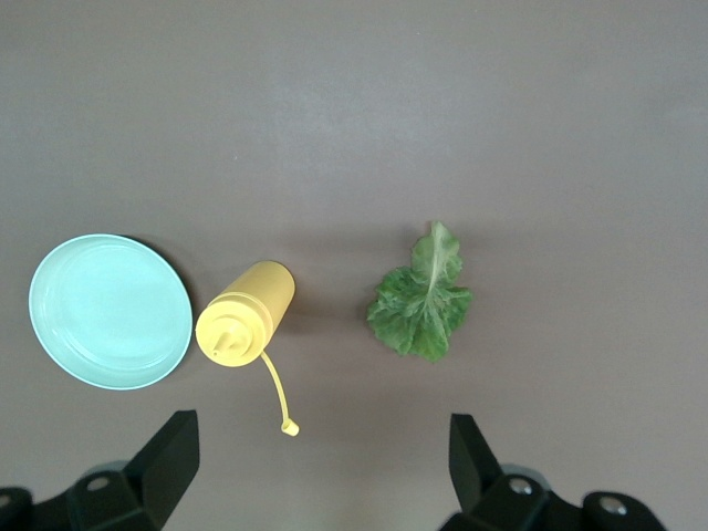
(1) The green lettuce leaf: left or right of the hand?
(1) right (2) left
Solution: 1
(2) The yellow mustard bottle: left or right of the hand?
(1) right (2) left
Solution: 2
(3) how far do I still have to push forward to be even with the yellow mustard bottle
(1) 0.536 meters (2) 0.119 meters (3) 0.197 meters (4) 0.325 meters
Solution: 3
